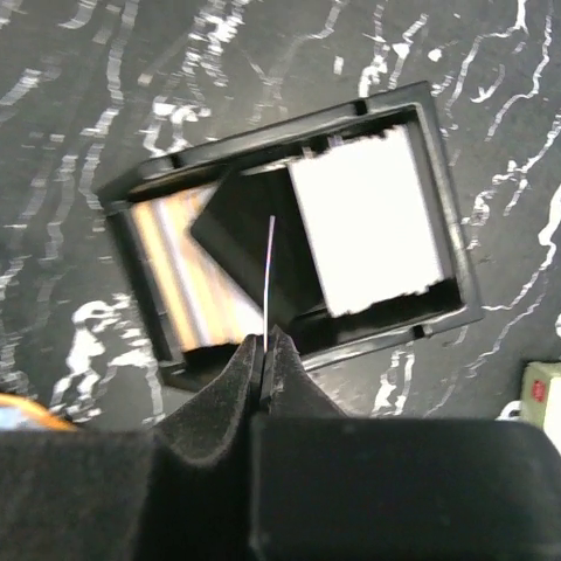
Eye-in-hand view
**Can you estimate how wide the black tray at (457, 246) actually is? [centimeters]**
12cm

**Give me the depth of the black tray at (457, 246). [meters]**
0.25m

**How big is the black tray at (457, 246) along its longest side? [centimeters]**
18cm

